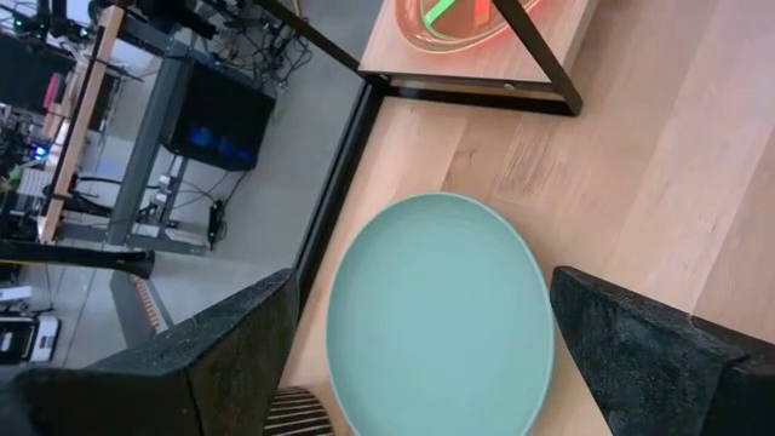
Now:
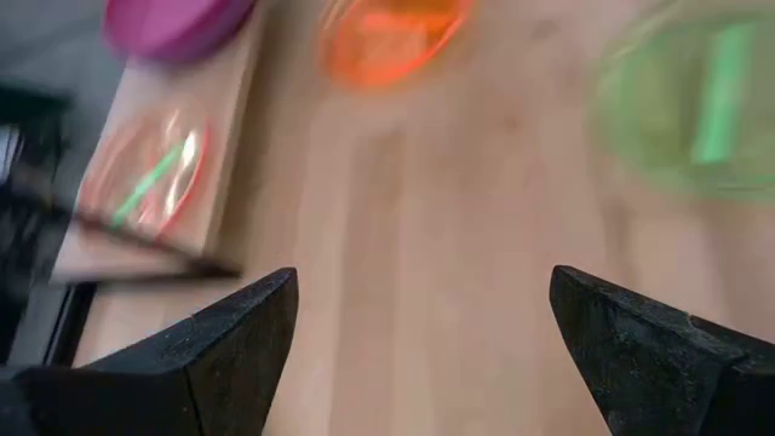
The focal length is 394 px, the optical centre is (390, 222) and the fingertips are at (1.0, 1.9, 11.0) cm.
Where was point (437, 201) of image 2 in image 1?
out of view
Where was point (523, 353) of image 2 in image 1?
out of view
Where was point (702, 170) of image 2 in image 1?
out of view
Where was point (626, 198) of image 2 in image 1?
out of view
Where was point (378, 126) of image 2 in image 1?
out of view
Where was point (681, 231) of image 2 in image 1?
out of view
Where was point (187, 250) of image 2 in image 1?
[537, 61]
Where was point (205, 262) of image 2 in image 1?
[552, 82]
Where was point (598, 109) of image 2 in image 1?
out of view
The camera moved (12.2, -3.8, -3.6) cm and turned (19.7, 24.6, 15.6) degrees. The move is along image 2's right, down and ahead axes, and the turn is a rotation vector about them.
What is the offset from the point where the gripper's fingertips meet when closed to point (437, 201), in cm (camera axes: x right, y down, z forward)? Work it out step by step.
Same point in image 1: out of view, so can't triangulate
Estimated depth ≈ 29.5 cm
Right of the camera = (x − centre x) × depth ÷ focal length = (437 − 390) × 29.5 ÷ 394 = 3.5 cm
Down from the camera = (y − centre y) × depth ÷ focal length = (201 − 222) × 29.5 ÷ 394 = -1.6 cm
From the fingertips = (right, down, depth) − fingertips = (3.5, -1.6, 29.5) − (1.0, 1.9, 11.0) = (2.5, -3.5, 18.5) cm
Between the fingers? no
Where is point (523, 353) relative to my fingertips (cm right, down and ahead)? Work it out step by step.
Same point in image 1: out of view, so can't triangulate
Estimated depth ≈ 23.6 cm
Right of the camera = (x − centre x) × depth ÷ focal length = (523 − 390) × 23.6 ÷ 394 = 8.0 cm
Down from the camera = (y − centre y) × depth ÷ focal length = (353 − 222) × 23.6 ÷ 394 = 7.8 cm
From the fingertips = (right, down, depth) − fingertips = (8.0, 7.8, 23.6) − (1.0, 1.9, 11.0) = (7.0, 5.9, 12.6) cm
Between the fingers? no
